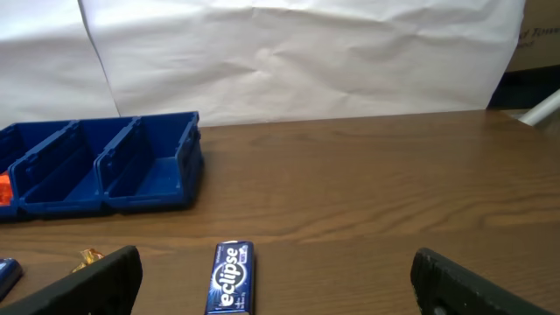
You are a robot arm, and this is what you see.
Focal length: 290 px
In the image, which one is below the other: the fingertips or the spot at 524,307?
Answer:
the spot at 524,307
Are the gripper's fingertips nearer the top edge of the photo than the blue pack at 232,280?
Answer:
yes
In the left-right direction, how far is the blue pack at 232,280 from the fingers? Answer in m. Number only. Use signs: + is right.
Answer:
-0.043
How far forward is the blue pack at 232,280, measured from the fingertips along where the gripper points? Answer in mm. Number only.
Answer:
101
